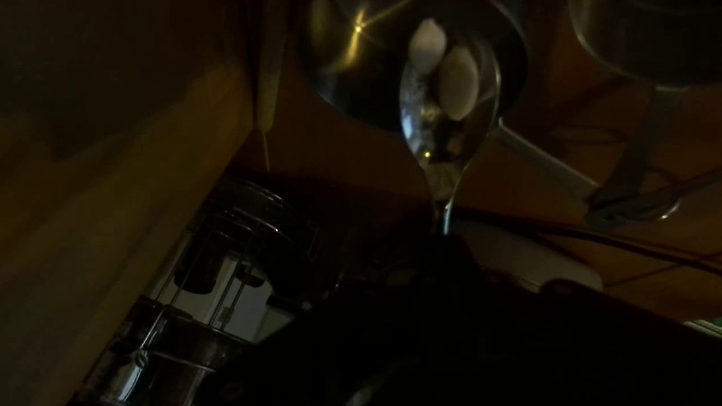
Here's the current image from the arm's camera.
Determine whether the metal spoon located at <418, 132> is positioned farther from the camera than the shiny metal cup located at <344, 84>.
no

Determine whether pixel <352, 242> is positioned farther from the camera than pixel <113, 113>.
yes

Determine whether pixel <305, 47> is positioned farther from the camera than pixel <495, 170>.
no

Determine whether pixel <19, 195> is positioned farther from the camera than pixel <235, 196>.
no

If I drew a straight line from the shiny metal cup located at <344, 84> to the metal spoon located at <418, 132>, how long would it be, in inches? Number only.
2.0

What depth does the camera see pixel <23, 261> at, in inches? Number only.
5.8

